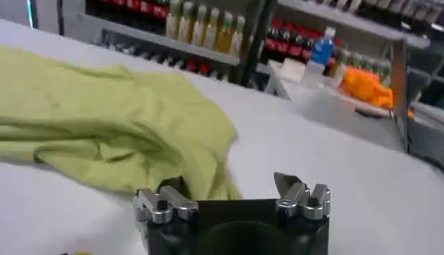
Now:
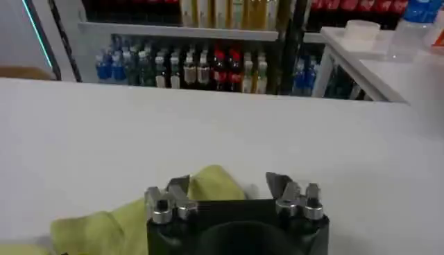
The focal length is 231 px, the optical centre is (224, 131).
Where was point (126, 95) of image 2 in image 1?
[109, 54]
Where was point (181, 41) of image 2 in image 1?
[161, 50]
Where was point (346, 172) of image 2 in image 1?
[228, 110]
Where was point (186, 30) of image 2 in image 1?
[167, 40]
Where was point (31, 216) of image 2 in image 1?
[44, 81]
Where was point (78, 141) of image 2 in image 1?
[73, 64]
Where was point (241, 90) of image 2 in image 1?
hidden
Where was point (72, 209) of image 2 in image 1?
[67, 85]
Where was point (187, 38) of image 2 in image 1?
[167, 47]
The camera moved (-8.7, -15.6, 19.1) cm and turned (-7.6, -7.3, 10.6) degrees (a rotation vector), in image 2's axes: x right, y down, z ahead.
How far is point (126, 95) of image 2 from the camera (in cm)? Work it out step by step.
In image 1: (109, 54)
Lens distortion: small
Without the rotation = (109, 54) rotated by (7.6, 7.3, -10.6) degrees = (125, 44)
Shift in y = 44 − 95 = -51 px
Pixels from centre = 44 − 131 = -87 px
Depth = (focal length × move down − pixels from centre × move ahead) / shift = (231 × (-15.6) − (-87) × 19.1) / (-51) = (-3603.6 − (-1661.7)) / (-51) = -1941.9 / (-51) = 38.1 cm
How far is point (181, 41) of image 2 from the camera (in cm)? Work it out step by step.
In image 1: (161, 50)
Lens distortion: small
Without the rotation = (161, 50) rotated by (7.6, 7.3, -10.6) degrees = (172, 28)
Shift in y = 28 − 41 = -13 px
Pixels from centre = 28 − 131 = -103 px
Depth = (focal length × move down − pixels from centre × move ahead) / shift = (231 × (-15.6) − (-103) × 19.1) / (-13) = (-3603.6 − (-1967.3)) / (-13) = -1636.3 / (-13) = 125.9 cm
